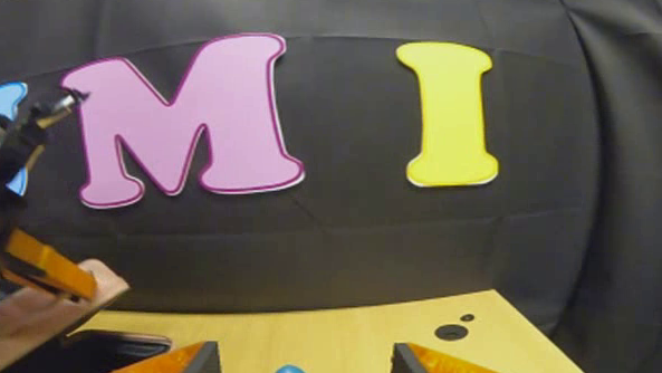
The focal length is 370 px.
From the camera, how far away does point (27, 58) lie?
1.386ft

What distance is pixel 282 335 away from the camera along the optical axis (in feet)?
1.810

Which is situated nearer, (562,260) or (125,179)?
(125,179)

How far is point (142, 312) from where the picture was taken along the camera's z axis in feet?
1.930

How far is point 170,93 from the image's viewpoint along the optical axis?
0.489 metres

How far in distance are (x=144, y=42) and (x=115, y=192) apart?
284 mm

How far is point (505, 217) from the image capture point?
591 mm

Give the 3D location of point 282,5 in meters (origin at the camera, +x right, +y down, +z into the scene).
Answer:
(-0.068, -0.333, 0.497)

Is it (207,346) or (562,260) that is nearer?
(207,346)

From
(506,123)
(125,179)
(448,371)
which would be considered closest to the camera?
(448,371)

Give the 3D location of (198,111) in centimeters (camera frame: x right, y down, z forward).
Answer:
(-19.7, -13.3, 49.8)

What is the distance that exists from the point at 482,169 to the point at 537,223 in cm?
18.6

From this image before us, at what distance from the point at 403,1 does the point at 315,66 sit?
0.212m

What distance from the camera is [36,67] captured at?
43.5 centimetres

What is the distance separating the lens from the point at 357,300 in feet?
2.000

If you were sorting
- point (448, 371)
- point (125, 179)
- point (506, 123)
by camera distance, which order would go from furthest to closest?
point (506, 123) > point (125, 179) > point (448, 371)

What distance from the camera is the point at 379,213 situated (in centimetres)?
56.3

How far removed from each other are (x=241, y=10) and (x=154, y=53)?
0.517 ft

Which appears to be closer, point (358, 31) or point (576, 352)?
point (358, 31)

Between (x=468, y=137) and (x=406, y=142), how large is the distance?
4.35 inches

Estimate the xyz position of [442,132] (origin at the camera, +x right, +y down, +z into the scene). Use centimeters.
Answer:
(18.1, -10.1, 54.8)

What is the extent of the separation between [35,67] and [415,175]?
0.707 metres

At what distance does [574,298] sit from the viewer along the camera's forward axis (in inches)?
25.20
